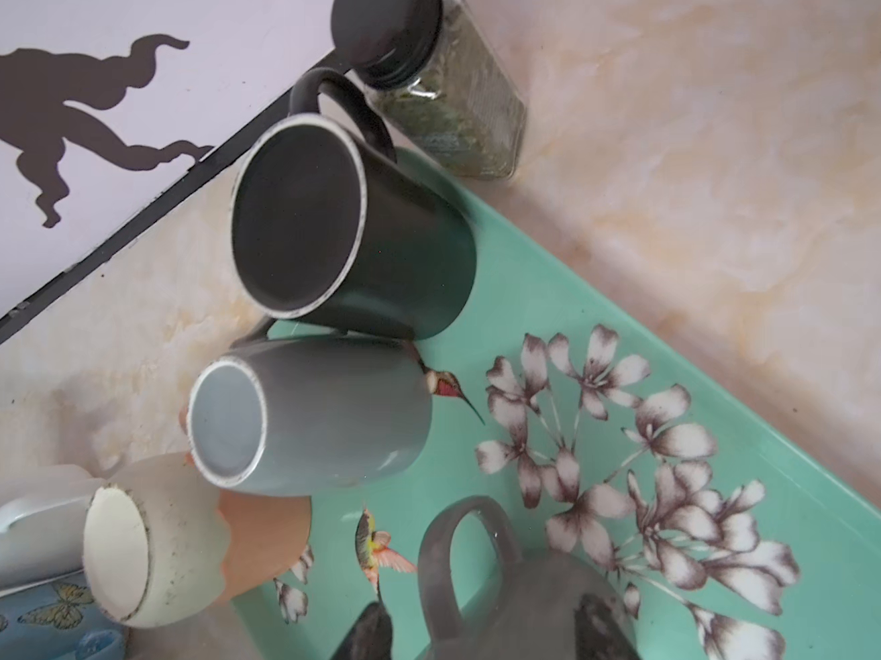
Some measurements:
If the robot collected items in top-down order as shown in the photo, which of the large grey mug located at (308,412) or the black mug located at (353,247) would be collected earlier? Answer: the black mug
Does hugging the left side of the frame give more or less clearance from the tray located at (863,649) than hugging the right side? Answer: more
